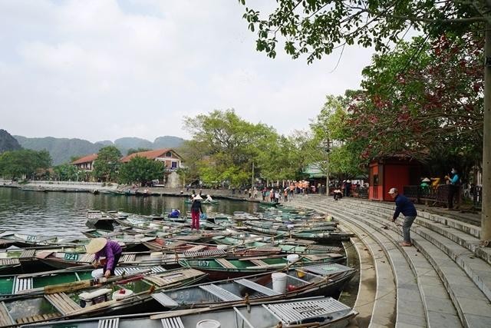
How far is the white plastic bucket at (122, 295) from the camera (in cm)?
622.7
